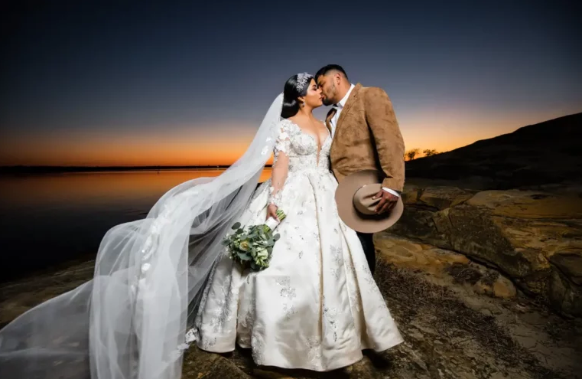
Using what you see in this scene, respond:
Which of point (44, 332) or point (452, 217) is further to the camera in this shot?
point (452, 217)

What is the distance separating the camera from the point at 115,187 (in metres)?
21.4

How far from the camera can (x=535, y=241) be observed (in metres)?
2.93

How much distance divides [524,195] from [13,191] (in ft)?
88.8

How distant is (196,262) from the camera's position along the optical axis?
7.30 ft

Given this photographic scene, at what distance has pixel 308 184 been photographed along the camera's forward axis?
2.31m

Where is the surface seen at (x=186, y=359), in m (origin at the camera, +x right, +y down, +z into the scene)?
(-0.76, 1.23, 2.05)

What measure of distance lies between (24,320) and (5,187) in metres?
30.0

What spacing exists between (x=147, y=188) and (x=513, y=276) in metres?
22.0

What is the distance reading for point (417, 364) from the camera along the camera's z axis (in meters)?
2.10

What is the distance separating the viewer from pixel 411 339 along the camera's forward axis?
7.87 feet

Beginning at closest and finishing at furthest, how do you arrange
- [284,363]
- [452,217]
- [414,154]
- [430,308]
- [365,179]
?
[284,363] → [365,179] → [430,308] → [452,217] → [414,154]

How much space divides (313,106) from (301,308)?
5.38 ft

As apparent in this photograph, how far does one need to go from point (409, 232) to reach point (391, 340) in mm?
2775

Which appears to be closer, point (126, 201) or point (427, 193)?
point (427, 193)

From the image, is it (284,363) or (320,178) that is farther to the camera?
(320,178)

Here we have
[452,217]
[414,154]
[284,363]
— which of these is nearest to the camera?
[284,363]

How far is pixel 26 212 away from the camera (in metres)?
11.7

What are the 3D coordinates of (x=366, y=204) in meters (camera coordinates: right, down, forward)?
(0.56, 0.11, 2.08)

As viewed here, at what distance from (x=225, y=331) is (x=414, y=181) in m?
4.24

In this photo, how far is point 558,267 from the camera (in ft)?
8.85

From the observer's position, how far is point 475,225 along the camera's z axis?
3.42 metres

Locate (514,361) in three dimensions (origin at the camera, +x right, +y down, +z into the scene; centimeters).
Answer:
(169, 130, 215)
